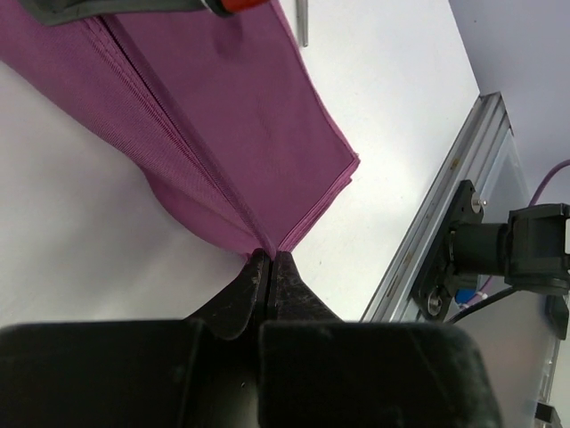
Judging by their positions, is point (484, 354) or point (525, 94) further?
point (525, 94)

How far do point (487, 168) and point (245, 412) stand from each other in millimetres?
570

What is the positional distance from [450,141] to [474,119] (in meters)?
0.101

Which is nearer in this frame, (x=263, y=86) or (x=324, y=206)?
(x=263, y=86)

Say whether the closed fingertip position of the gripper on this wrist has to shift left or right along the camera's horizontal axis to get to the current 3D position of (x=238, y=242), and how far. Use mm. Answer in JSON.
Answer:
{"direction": "left", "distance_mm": 22}

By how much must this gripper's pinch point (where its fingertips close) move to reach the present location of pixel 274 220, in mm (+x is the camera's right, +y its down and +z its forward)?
(-4, -15, 109)

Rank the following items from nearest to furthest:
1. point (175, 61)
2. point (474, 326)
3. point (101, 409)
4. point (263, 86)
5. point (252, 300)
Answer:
point (101, 409), point (252, 300), point (175, 61), point (263, 86), point (474, 326)

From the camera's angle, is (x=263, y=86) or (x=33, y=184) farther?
(x=263, y=86)

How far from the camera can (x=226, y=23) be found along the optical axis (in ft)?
0.768

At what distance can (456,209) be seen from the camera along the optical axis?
17.51 inches

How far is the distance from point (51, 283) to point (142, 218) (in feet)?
0.179

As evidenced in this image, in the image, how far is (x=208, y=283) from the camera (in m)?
0.227

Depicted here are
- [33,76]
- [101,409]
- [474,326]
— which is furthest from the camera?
[474,326]

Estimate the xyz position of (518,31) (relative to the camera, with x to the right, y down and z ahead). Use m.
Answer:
(0.326, -0.264, 0.486)

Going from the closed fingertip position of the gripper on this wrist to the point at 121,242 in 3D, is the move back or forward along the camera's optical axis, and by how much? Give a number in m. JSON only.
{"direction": "forward", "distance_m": 0.043}

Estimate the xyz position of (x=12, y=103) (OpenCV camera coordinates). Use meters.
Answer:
(-0.130, -0.054, 0.162)

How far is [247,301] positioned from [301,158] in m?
0.200

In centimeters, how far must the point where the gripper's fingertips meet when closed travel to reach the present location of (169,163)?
7.1

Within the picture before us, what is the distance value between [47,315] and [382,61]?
359mm

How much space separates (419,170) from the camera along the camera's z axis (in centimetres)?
40.6

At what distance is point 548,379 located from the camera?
705 mm

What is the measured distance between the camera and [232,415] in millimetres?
60

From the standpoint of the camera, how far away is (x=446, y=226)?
428 millimetres

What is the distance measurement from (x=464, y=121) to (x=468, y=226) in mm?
169

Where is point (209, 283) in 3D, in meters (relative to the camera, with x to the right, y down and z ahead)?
(-0.051, 0.042, 0.227)

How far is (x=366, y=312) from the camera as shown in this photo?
33.5 centimetres

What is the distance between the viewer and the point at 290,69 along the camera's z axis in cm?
27.0
